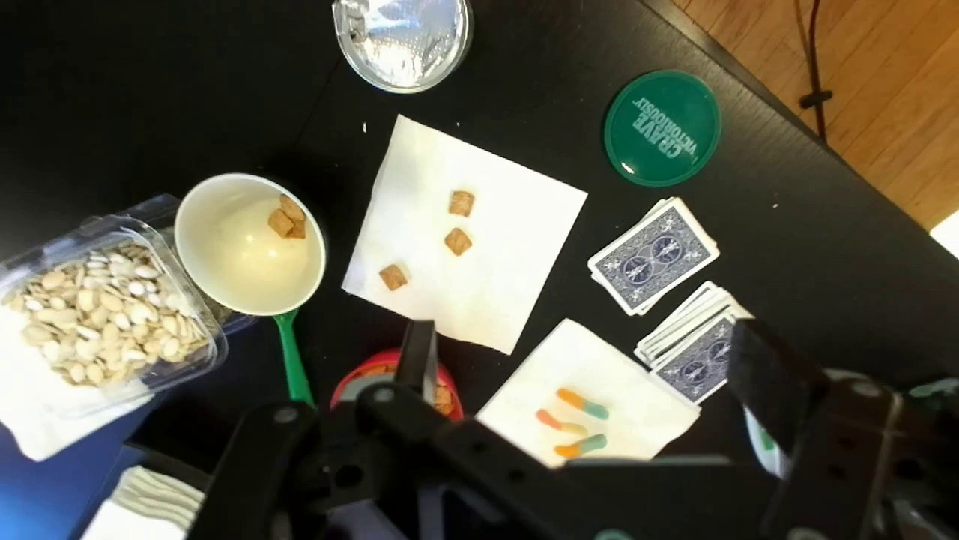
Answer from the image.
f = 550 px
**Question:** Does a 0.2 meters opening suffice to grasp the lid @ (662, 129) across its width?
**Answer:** yes

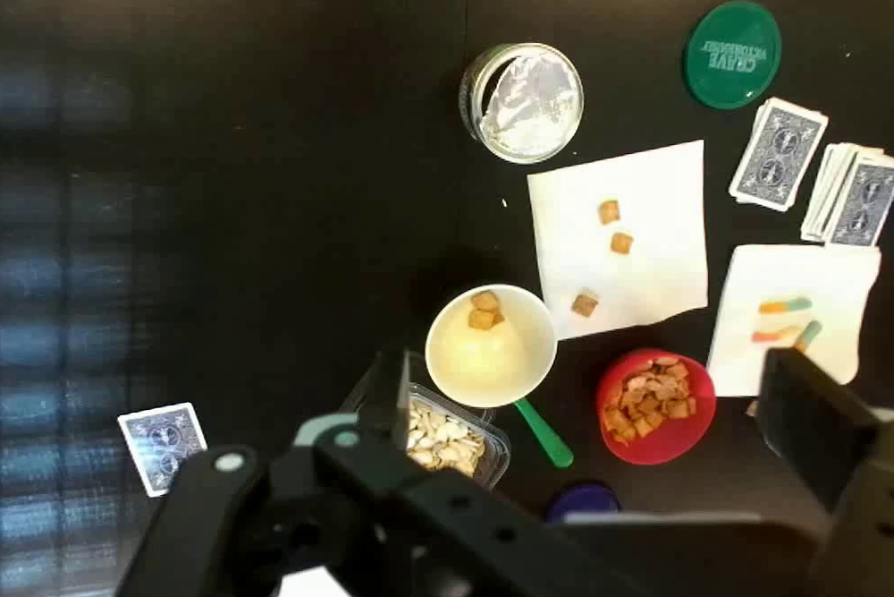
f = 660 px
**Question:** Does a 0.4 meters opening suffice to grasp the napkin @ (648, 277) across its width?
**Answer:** yes

